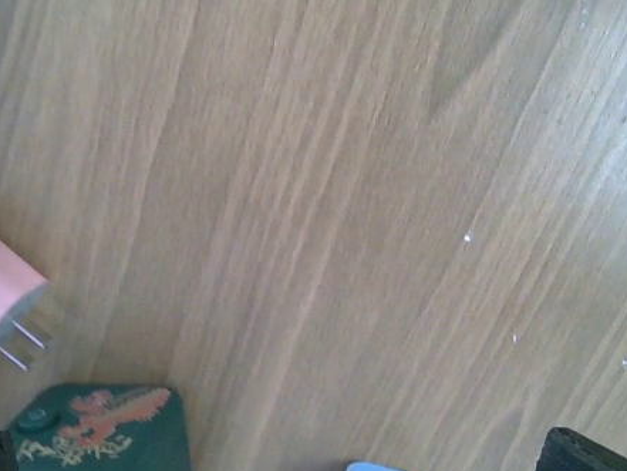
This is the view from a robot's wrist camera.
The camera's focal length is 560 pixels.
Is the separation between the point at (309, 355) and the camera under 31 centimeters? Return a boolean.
True
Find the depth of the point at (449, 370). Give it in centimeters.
19.2 centimeters
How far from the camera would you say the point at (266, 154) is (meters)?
0.179 meters
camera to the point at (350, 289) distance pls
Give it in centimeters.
18.8 centimeters
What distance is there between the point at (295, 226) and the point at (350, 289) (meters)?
0.028 meters
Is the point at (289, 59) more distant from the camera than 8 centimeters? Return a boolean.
True
